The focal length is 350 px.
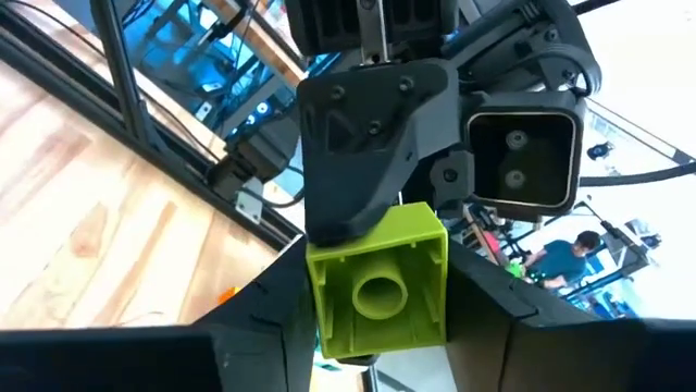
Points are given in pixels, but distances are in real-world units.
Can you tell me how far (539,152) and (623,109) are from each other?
13.327ft

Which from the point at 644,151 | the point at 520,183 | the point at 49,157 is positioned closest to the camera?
the point at 520,183

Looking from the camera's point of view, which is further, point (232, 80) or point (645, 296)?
point (645, 296)

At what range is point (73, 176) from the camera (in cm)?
40.1

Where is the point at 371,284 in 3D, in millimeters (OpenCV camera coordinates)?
(7, 23, 94)

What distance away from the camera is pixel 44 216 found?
351mm

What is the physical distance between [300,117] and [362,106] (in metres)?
0.023

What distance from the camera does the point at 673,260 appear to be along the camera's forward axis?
3200 millimetres

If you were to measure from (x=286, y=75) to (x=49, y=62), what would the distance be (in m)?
1.069

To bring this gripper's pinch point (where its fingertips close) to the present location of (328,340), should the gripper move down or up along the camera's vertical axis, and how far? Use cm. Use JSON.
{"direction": "down", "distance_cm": 1.9}

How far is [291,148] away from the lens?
0.529 m

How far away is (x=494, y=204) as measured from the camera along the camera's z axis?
0.557 ft

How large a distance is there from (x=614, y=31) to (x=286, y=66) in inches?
125.10

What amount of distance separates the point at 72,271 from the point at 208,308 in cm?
15.5

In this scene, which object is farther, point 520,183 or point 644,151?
point 644,151

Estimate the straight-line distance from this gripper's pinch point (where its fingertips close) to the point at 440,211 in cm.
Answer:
7.0

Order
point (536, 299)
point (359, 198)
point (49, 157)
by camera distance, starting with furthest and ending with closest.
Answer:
point (49, 157) → point (359, 198) → point (536, 299)

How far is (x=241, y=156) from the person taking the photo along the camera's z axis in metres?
0.528

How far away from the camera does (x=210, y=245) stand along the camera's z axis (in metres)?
0.512

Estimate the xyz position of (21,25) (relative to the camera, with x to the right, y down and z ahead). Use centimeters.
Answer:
(-40.5, -21.2, 44.0)

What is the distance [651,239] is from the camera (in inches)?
128.99

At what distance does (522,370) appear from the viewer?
0.064 metres

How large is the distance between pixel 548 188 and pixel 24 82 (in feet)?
1.842

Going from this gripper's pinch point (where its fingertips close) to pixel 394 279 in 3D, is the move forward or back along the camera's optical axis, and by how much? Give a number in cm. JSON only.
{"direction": "back", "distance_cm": 2.4}

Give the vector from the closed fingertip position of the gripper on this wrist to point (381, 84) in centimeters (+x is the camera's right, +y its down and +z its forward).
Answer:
(0.2, -5.8, 1.6)

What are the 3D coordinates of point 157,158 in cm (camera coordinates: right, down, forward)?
(-27.2, -5.3, 50.9)
